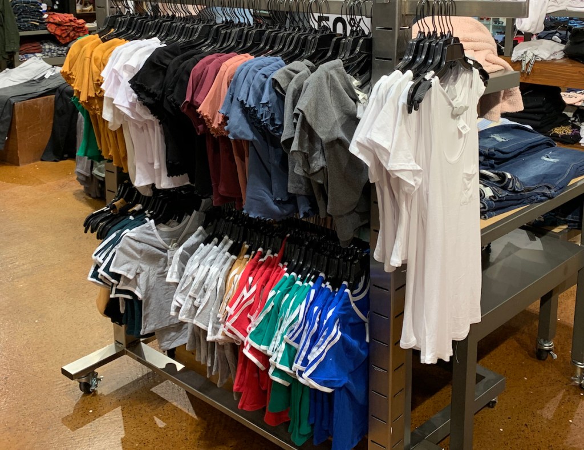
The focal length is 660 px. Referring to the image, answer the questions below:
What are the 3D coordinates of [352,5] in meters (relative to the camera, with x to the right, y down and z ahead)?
(0.16, -0.56, 1.71)

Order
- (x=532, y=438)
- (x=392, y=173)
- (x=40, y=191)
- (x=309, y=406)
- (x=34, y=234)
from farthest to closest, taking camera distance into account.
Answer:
(x=40, y=191)
(x=34, y=234)
(x=532, y=438)
(x=309, y=406)
(x=392, y=173)

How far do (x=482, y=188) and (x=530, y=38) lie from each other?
273cm

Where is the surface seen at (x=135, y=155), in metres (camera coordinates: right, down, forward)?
(-0.51, -0.23, 2.16)

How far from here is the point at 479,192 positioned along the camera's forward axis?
6.59 feet

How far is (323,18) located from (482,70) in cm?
56

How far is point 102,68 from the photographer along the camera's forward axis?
2102 millimetres

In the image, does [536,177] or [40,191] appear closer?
[536,177]

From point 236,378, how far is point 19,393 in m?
1.14

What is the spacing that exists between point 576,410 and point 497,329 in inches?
24.8

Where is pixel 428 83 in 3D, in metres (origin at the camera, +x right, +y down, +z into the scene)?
(0.30, -0.31, 1.46)

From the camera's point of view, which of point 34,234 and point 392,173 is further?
point 34,234

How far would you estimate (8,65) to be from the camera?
654 centimetres

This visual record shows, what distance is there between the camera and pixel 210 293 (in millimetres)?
2035

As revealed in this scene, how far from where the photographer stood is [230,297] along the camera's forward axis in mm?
2002

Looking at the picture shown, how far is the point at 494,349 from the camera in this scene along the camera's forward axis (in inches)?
113

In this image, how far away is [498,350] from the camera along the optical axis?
112 inches

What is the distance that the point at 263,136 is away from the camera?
173 cm

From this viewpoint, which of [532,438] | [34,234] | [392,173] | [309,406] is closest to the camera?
[392,173]

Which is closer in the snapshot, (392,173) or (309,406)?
(392,173)

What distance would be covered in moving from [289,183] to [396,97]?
357mm

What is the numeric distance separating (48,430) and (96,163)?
2.39 metres

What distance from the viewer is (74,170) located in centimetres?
534
